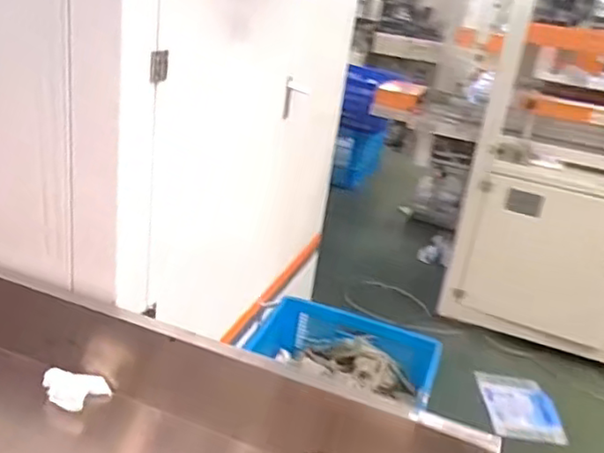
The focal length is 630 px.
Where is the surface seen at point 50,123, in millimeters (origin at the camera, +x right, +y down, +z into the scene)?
(-414, -169, 1037)

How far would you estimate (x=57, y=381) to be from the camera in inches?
42.10

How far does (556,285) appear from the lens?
2.748 meters

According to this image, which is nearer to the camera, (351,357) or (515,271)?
(351,357)

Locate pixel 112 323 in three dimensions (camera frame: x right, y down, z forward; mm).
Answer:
(-348, 179, 1153)

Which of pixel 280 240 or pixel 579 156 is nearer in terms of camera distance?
pixel 280 240

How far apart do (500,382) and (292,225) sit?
1201mm

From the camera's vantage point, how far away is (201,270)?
1521mm

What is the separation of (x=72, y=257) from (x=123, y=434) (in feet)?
1.092

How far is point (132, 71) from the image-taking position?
3.283 feet

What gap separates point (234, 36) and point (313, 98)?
54.7 centimetres

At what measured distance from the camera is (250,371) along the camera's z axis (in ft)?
4.026

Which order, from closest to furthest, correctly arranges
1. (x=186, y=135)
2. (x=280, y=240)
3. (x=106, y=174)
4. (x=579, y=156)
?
(x=106, y=174)
(x=186, y=135)
(x=280, y=240)
(x=579, y=156)

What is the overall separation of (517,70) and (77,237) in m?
2.059

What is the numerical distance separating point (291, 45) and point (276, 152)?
0.296 m

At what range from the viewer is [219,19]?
1235mm

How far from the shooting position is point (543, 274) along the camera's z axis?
9.080ft

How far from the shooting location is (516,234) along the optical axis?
276.5cm

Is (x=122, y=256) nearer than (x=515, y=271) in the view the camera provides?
Yes

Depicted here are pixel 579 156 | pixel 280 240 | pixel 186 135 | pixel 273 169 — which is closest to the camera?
pixel 186 135

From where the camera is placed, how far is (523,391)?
2.532 meters

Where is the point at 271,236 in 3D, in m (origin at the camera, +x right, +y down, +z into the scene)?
(-0.092, 0.030, 1.864)

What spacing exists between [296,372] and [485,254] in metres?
1.295
